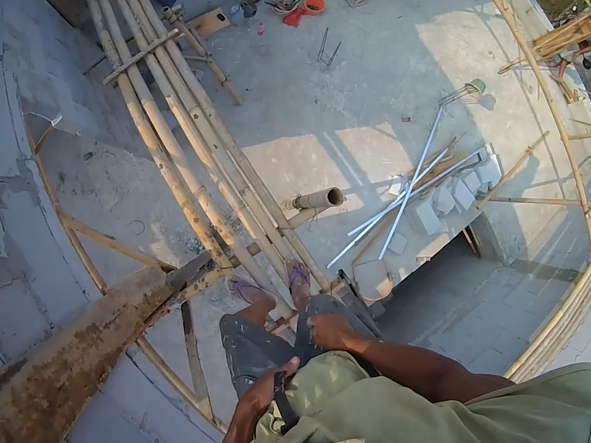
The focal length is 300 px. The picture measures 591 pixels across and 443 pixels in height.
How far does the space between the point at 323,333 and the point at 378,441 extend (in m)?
0.44

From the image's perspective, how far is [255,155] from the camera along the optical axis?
2.95m

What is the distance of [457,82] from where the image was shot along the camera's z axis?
3137 mm

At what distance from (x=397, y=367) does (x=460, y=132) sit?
3438 mm

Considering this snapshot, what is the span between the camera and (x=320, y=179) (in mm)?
2956

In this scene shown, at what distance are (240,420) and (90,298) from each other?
1.932ft

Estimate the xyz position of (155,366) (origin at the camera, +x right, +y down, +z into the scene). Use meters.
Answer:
(-0.466, 0.465, 0.818)

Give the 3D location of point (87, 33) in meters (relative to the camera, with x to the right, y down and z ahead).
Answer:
(-1.749, -1.512, 1.636)

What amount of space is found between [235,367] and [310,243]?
2.32 meters

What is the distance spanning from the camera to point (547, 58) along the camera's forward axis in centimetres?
329.5

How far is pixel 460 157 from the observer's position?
300.8 cm

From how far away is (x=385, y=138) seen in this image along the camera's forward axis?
9.832 feet

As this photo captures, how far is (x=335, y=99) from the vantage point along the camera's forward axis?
2977 mm

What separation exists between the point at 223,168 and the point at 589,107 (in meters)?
6.52

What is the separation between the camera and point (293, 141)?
2.80m

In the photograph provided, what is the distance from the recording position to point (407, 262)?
123.25 inches

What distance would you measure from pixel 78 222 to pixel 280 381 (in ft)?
3.06

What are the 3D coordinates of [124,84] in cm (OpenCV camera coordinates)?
(-84.9, -66.0, 118.4)
